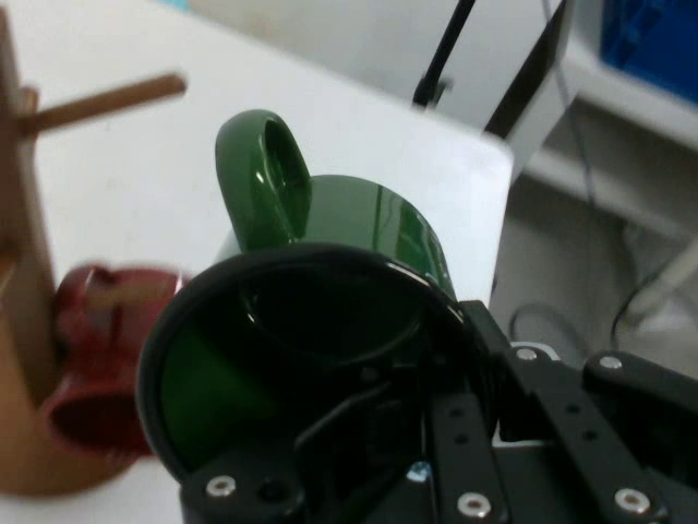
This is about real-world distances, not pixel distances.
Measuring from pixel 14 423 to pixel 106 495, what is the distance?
71mm

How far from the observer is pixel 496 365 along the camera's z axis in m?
0.154

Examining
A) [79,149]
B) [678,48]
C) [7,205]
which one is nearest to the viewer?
[7,205]

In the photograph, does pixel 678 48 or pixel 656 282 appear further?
pixel 656 282

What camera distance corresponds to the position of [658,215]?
1.335 metres

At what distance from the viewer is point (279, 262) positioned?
13.9 cm

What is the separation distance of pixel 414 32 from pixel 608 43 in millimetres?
326

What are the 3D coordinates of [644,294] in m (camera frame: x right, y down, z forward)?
(0.609, 0.068, 1.377)

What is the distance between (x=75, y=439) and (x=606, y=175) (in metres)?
1.241

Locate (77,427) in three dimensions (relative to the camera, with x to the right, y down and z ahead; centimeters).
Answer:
(-15.1, 9.3, 37.1)

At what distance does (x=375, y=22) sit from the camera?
1130 mm

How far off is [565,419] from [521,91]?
56.98 inches

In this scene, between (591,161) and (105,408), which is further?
(591,161)

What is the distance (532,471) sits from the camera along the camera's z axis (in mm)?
110

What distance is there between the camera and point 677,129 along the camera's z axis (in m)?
1.126

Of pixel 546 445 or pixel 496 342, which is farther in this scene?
pixel 496 342

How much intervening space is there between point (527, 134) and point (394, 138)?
0.668 m

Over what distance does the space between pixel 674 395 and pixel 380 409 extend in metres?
0.059

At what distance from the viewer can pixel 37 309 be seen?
1.044 ft

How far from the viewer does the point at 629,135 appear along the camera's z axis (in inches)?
57.62

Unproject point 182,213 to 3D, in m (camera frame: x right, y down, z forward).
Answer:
(-0.138, -0.039, 0.547)

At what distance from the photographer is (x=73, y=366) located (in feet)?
1.075

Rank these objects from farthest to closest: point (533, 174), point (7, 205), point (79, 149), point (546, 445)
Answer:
1. point (533, 174)
2. point (79, 149)
3. point (7, 205)
4. point (546, 445)
